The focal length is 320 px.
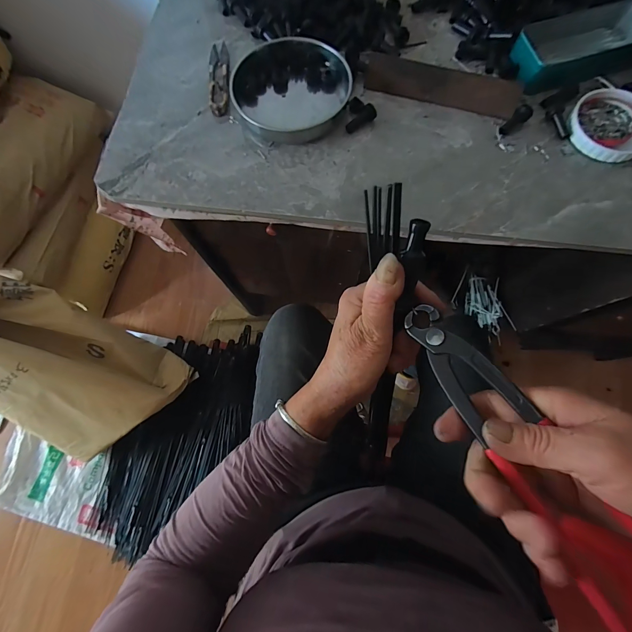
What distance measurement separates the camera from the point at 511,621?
0.209 m

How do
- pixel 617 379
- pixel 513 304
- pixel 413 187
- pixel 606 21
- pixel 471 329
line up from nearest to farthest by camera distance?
pixel 413 187, pixel 606 21, pixel 471 329, pixel 513 304, pixel 617 379

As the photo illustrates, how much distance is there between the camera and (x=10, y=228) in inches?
33.85

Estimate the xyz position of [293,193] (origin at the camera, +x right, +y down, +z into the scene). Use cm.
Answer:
(-2.6, -14.2, 37.3)

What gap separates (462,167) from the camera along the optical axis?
373mm

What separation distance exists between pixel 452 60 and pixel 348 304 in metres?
0.399

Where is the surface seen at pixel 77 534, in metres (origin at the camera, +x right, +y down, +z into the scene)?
(-0.762, 0.695, 1.023)

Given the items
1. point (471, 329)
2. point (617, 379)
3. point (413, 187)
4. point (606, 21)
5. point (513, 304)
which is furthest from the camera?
point (617, 379)

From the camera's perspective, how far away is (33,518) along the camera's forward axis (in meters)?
1.056

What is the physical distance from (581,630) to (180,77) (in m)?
1.179

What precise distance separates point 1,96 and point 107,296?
24.47 inches

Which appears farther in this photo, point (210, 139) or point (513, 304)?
point (513, 304)

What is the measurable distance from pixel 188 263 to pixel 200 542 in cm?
113.2

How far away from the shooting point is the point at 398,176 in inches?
14.64

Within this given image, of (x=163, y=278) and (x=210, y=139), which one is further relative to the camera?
(x=163, y=278)

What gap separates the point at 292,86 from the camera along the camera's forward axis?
428 millimetres

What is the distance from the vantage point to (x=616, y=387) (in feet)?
3.848

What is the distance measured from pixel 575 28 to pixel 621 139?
18.3 centimetres

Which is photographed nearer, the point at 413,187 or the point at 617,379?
the point at 413,187

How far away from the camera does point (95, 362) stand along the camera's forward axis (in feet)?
2.845

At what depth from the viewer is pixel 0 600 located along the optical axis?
1.016 metres

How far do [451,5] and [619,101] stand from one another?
0.251 meters

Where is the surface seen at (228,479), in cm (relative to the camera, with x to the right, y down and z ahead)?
(-7.2, 13.4, 26.4)
